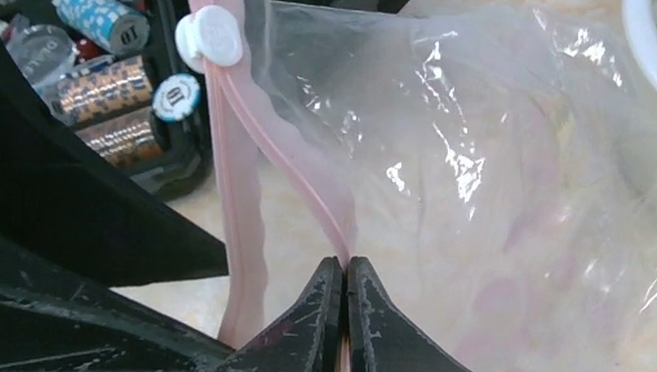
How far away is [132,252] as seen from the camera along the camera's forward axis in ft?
0.645

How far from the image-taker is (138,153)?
1.361 ft

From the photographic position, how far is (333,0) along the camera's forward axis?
353 mm

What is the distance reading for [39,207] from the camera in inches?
7.23

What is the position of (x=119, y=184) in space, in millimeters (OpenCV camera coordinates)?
(-67, -1, 185)

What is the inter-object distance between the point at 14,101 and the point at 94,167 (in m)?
0.029

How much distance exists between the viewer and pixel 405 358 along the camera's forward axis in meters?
0.081

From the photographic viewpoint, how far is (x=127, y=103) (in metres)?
0.434

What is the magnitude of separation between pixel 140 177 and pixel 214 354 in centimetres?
28.6

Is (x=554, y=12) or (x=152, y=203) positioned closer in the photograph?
(x=152, y=203)

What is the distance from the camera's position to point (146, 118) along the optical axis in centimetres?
41.8

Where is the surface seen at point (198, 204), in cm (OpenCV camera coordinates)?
(-10.3, 1.5, 45.3)

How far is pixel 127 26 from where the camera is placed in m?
0.457

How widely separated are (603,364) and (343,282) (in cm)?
30.1

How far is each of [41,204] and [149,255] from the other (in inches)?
1.47

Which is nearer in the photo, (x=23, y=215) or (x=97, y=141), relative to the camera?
(x=23, y=215)

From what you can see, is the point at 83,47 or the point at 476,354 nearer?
the point at 476,354
